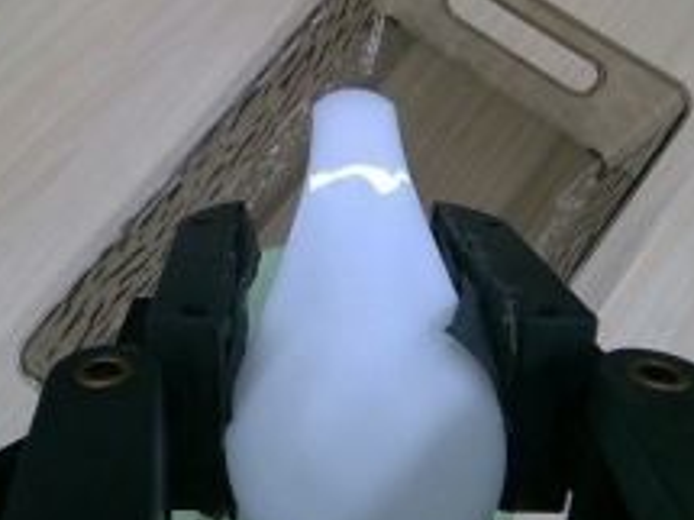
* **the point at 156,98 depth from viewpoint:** 0.373 m
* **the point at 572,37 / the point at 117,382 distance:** 0.299 m
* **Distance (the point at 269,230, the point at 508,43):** 0.162 m
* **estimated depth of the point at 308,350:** 0.087 m
